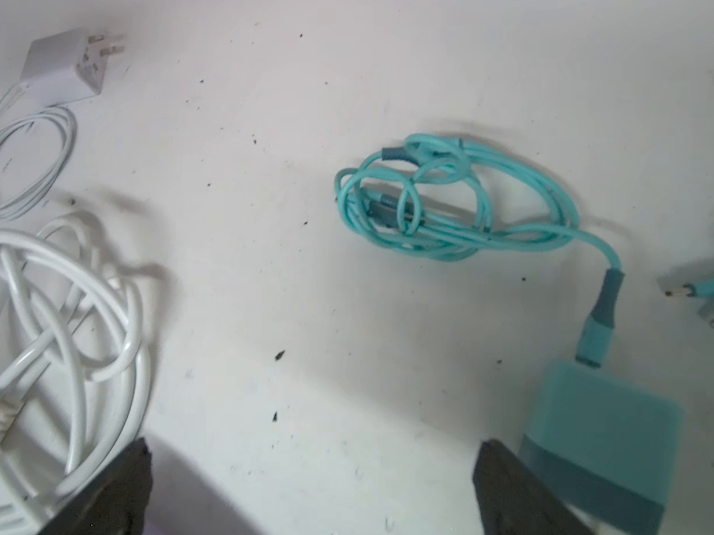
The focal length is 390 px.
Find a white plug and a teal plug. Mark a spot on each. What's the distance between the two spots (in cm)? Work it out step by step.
White plug: pixel (65, 63), depth ≈ 30.3 cm
Teal plug: pixel (600, 443), depth ≈ 13.7 cm
Difference across the image ≈ 35.5 cm
Depth difference = 30.3 − 13.7 = 16.6 cm
Straight-line distance = √(difference across the image² + depth difference²) = √(35.5² + 16.6²) = 39.2 cm
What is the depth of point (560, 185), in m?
0.20
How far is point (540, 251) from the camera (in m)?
0.17
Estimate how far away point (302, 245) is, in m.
0.23
